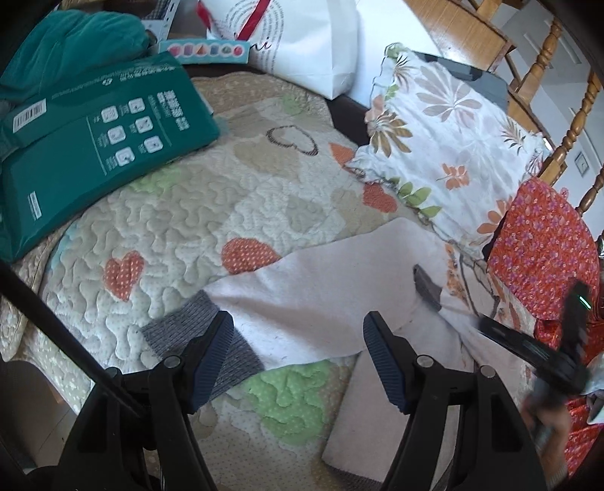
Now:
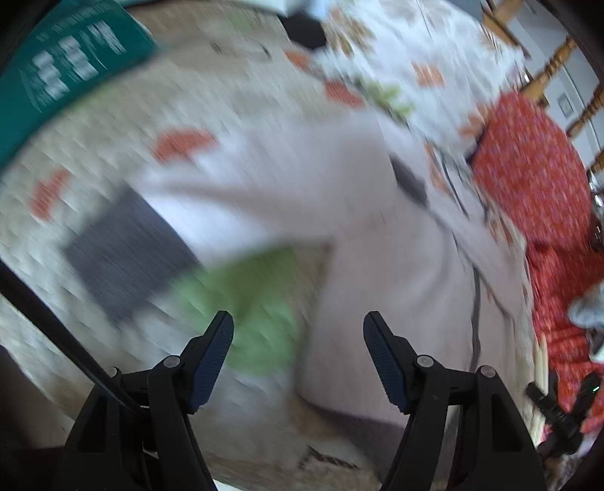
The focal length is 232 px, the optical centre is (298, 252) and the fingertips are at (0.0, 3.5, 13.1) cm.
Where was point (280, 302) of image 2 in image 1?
[316, 396]
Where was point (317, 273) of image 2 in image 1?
[346, 377]
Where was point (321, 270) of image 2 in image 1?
[349, 375]
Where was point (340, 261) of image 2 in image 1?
[365, 367]
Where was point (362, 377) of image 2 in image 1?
[367, 451]
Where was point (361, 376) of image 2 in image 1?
[367, 451]
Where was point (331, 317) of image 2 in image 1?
[351, 408]
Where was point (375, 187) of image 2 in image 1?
[397, 300]
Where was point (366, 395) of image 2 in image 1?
[368, 463]
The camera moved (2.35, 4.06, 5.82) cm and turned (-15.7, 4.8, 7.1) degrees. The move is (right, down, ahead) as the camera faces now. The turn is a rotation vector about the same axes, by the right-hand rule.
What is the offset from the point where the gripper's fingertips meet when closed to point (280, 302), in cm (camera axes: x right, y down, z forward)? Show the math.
Same point in image 1: (316, 396)
Lens distortion: too large to triangulate
Estimated depth ≈ 14.2 cm
Right of the camera = (x - centre x) × depth / focal length = (280 - 298) × 14.2 / 232 = -1.1 cm
Down from the camera = (y - centre y) × depth / focal length = (302 - 252) × 14.2 / 232 = 3.1 cm
From the fingertips = (right, down, depth) - fingertips = (-1.1, 3.1, 14.2) - (0.0, 3.5, 13.1) = (-1.1, -0.4, 1.1) cm
If I closed now, would that point be between the fingertips? maybe
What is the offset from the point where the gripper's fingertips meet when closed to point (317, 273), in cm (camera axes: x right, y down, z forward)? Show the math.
Same point in image 1: (346, 377)
Lens distortion: too large to triangulate
Estimated depth ≈ 16.3 cm
Right of the camera = (x - centre x) × depth / focal length = (317 - 298) × 16.3 / 232 = 1.3 cm
Down from the camera = (y - centre y) × depth / focal length = (273 - 252) × 16.3 / 232 = 1.5 cm
From the fingertips = (right, down, depth) - fingertips = (1.3, 1.5, 16.3) - (0.0, 3.5, 13.1) = (1.3, -2.0, 3.2) cm
If I closed now, would that point be between the fingertips? no
